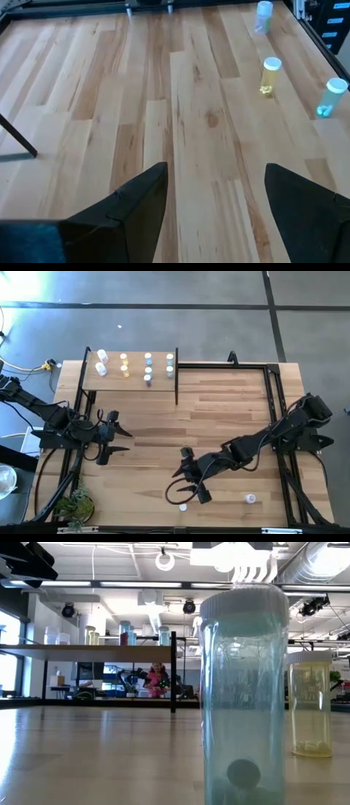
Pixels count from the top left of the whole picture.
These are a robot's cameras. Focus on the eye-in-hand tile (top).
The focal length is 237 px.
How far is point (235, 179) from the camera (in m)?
0.319
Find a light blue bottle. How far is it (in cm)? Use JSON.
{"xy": [332, 98], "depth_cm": 35.2}
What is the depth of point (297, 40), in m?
0.524
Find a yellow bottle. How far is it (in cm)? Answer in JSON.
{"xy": [270, 77], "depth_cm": 39.0}
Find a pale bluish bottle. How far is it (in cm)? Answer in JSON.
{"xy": [263, 17], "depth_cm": 51.0}
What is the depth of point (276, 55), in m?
0.491
